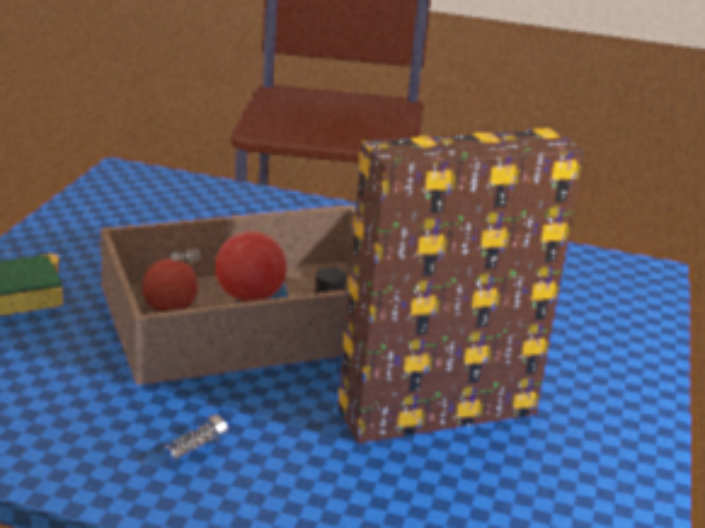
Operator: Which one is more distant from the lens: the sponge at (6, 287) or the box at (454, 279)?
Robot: sponge
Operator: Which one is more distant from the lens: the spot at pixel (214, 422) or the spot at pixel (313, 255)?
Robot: spot at pixel (313, 255)
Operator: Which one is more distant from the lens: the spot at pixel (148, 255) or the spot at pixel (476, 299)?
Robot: spot at pixel (148, 255)
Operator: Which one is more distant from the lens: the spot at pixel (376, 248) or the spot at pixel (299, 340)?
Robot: spot at pixel (299, 340)
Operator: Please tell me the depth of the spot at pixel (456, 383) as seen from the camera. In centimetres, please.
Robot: 102.6
